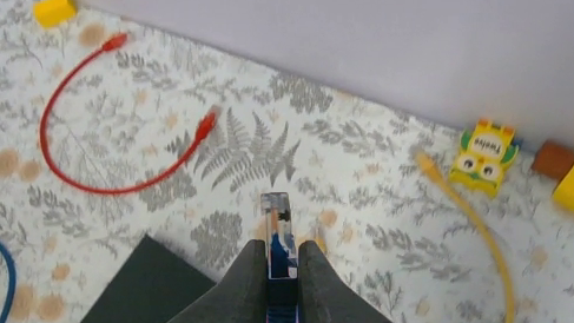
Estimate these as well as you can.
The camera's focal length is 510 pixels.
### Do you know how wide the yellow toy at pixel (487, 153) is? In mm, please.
49

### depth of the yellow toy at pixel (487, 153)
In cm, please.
49.4

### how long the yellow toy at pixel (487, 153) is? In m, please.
0.070

